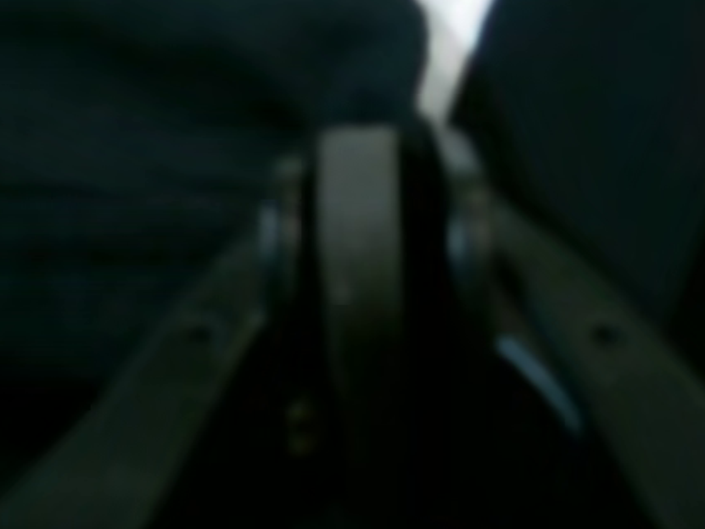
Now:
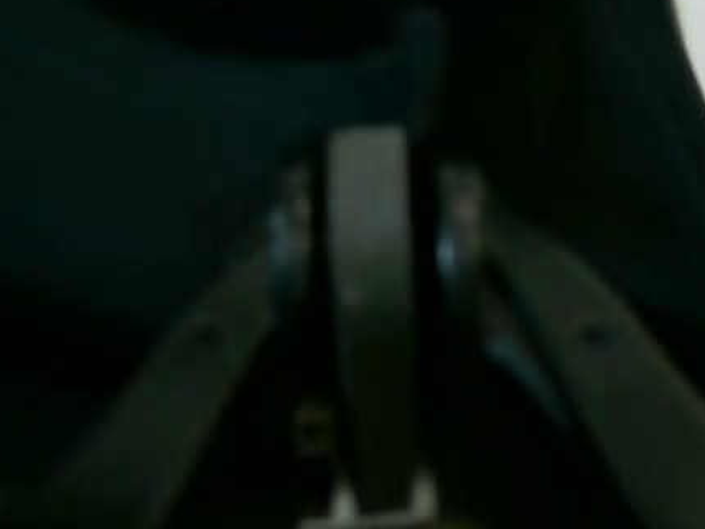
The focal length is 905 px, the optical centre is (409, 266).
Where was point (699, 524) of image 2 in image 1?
on the gripper
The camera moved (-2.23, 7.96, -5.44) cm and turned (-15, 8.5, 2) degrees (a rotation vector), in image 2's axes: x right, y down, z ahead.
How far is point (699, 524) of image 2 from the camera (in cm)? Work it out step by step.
Same point in image 1: it moves with the camera, so can't triangulate
Depth by eye: about 6.2 cm
